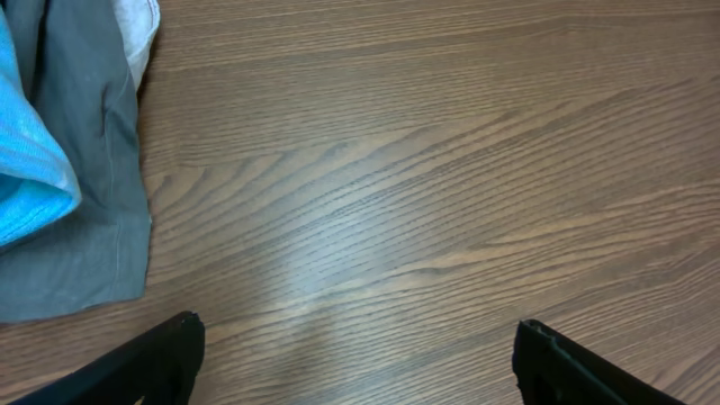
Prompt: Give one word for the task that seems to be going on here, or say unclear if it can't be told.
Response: Unclear

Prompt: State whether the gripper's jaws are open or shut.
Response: The gripper's jaws are open.

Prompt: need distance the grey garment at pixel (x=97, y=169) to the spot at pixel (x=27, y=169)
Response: 8.5cm.

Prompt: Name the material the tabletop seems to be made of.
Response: Wood or wood-look laminate

